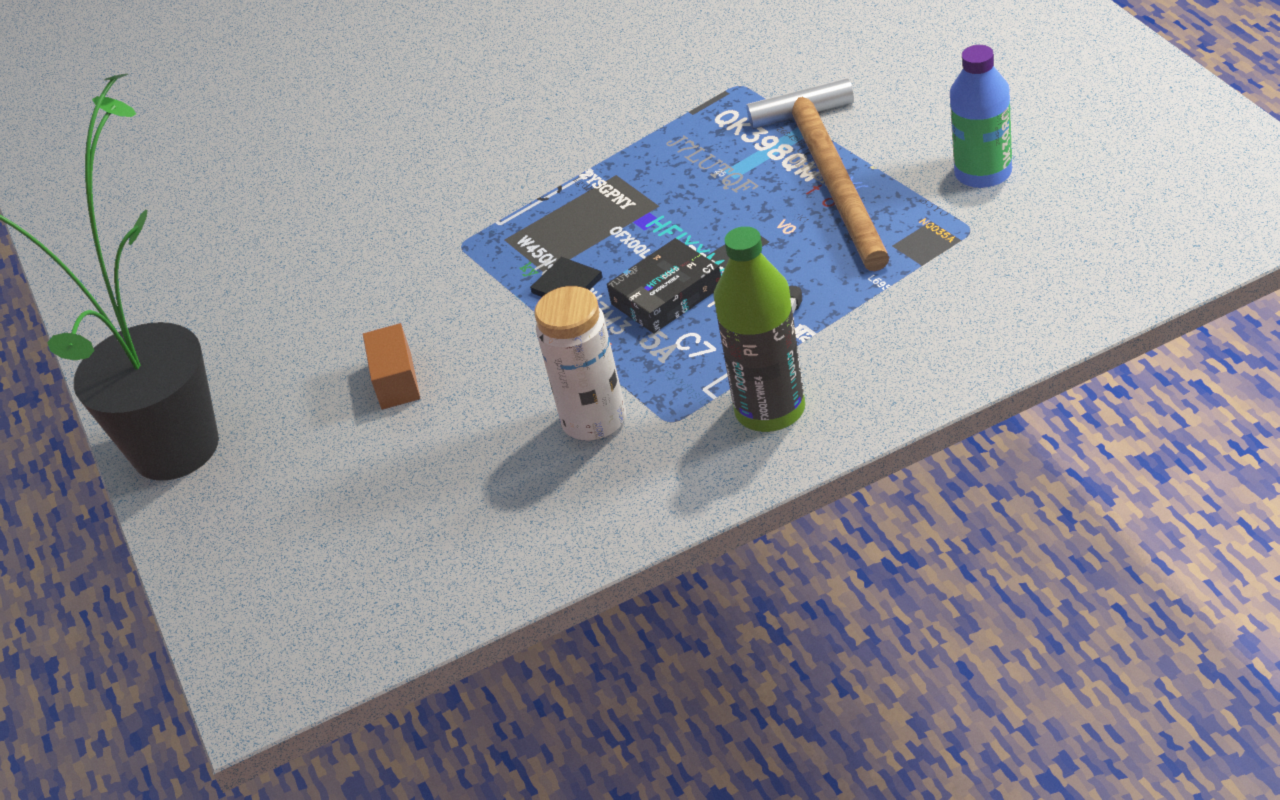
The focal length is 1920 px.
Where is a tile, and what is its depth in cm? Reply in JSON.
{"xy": [566, 277], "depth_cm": 188.1}
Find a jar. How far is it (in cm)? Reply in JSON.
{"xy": [579, 363], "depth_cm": 165.1}
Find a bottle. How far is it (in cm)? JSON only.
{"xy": [980, 120], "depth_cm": 183.3}
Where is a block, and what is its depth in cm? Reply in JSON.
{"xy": [391, 366], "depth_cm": 178.1}
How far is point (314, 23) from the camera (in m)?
2.318
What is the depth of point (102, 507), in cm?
290.4
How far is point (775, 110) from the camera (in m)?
2.002
